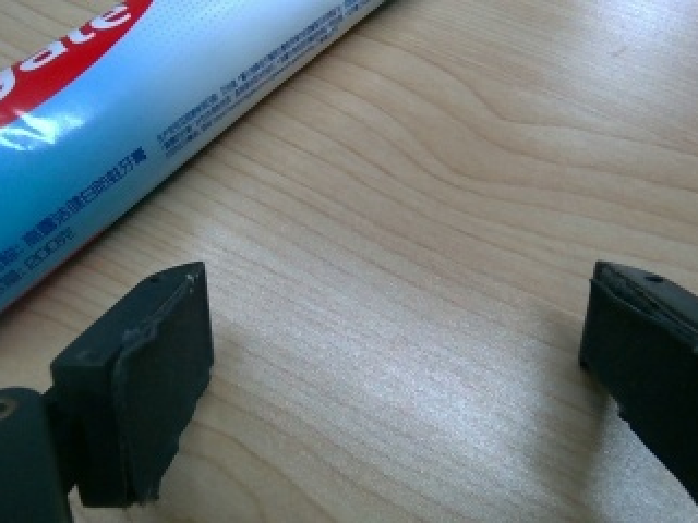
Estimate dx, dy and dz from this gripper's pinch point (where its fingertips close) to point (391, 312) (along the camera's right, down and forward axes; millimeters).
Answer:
(0, 5, -3)

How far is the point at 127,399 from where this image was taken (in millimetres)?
61

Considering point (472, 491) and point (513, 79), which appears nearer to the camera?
point (472, 491)

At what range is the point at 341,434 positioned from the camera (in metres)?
0.097

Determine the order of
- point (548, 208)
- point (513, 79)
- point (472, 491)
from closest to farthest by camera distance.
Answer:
1. point (472, 491)
2. point (548, 208)
3. point (513, 79)

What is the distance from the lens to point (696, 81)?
14.3cm

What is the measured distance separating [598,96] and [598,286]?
86 millimetres

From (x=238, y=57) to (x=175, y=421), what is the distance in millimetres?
89

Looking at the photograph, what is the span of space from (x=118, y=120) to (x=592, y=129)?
12.4cm

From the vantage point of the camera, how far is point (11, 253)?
9.4cm

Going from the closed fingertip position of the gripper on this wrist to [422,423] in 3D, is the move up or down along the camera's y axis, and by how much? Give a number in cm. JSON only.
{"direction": "down", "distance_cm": 2.7}

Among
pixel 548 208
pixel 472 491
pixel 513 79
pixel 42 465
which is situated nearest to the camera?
pixel 42 465

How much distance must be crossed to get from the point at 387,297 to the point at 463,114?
2.47 inches

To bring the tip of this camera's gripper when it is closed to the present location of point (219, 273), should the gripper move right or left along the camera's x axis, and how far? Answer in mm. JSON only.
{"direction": "left", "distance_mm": 42}

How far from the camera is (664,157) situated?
0.129 metres

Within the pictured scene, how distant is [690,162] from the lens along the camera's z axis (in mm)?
128

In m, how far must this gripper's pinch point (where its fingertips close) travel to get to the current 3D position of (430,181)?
0.033

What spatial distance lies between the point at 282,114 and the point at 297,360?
0.243 ft

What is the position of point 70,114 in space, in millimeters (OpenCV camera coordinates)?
(-57, -30, 98)

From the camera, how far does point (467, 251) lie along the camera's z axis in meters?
0.116

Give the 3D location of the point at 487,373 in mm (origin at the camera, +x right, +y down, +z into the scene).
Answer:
(30, 24, 102)

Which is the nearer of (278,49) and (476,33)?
(278,49)

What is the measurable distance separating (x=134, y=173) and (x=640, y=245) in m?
0.122

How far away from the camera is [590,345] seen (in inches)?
3.60

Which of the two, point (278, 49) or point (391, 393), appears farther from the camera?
point (278, 49)

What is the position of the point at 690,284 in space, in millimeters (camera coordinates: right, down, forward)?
(81, 5, 111)

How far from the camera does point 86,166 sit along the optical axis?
10.0 centimetres
